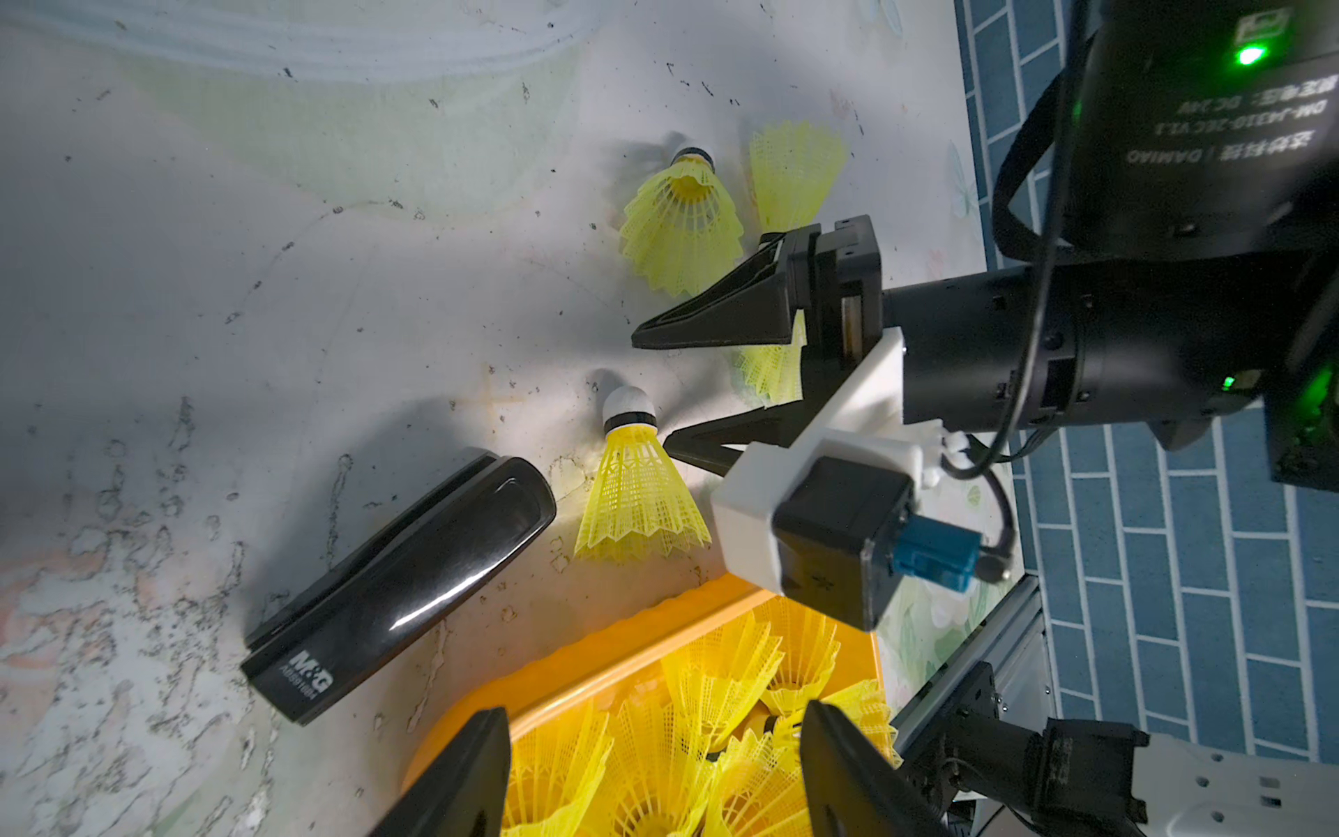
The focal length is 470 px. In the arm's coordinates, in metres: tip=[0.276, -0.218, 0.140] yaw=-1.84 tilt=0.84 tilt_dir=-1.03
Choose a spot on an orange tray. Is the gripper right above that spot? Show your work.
Orange tray: pixel (607, 667)
Where the gripper would land: (466, 601)
Gap right in the picture ≈ 0.030 m
Gap up in the picture ≈ -0.015 m
Picture right, in the arm's axes = (cos(yaw), sin(yaw)) = (cos(-1.84), sin(-1.84)) = (-0.266, -0.964)
Picture up, in the arm's axes = (-sin(yaw), cos(yaw)) = (0.964, -0.266)
Move = gap right × picture right + gap up × picture up = 0.030 × (-0.266, -0.964) + (-0.015) × (0.964, -0.266) = (-0.022, -0.025) m
Goal = tip + move = (0.276, -0.218) + (-0.022, -0.025) = (0.254, -0.243) m
Length of the move = √((-0.022)² + (-0.025)²) = 0.033 m
Lined up (within 0.02 m)? 0.033 ≥ 0.02, so no
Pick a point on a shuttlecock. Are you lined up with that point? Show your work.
Shuttlecock: pixel (681, 231)
Where the gripper would land: (466, 601)
Gap right in the picture ≈ 0.103 m
Gap up in the picture ≈ 0.179 m
Picture right, in the arm's axes = (cos(yaw), sin(yaw)) = (cos(-1.84), sin(-1.84)) = (-0.266, -0.964)
Picture up, in the arm's axes = (-sin(yaw), cos(yaw)) = (0.964, -0.266)
Move = gap right × picture right + gap up × picture up = 0.103 × (-0.266, -0.964) + 0.179 × (0.964, -0.266) = (0.145, -0.147) m
Goal = tip + move = (0.276, -0.218) + (0.145, -0.147) = (0.421, -0.365) m
Length of the move = √(0.145² + (-0.147)²) = 0.206 m
Lined up (within 0.02 m)? 0.206 ≥ 0.02, so no
